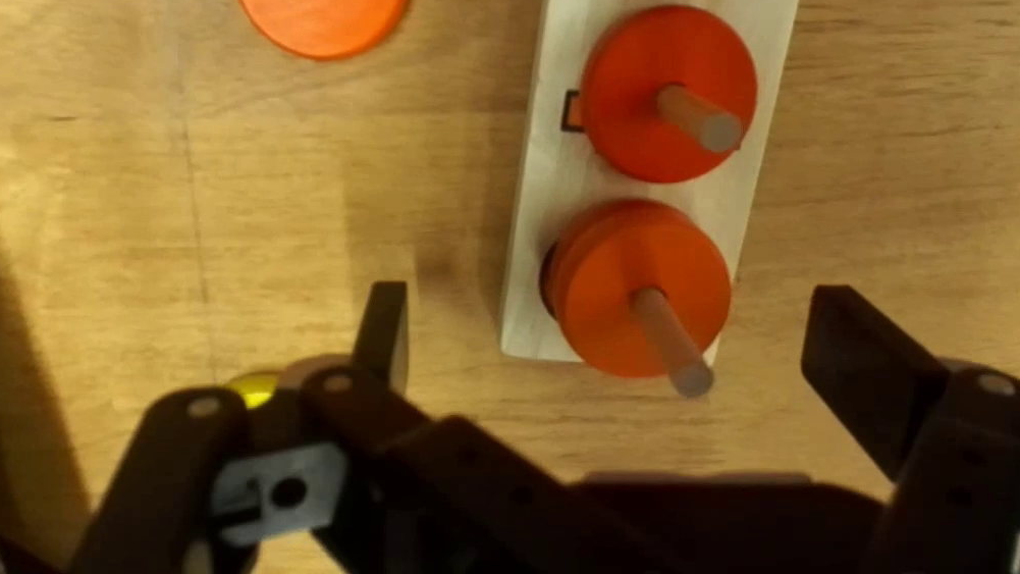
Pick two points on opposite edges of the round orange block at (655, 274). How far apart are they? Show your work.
Actual size ≈ 3.7 cm
Edges: (561, 330), (713, 241)
Size in the image = √((713 - 561)² + (330 - 241)²) = 176 px
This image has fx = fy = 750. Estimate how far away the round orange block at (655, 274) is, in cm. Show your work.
Depth = focal length × actual size / size in the image = 750 × 3.7 / 176 = 15.8 cm
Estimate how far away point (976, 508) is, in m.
0.083
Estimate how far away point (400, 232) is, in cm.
18.8
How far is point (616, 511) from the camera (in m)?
0.086
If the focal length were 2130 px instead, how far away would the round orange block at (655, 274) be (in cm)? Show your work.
Depth = focal length × actual size / size in the image = 2130 × 3.7 / 176 = 44.8 cm
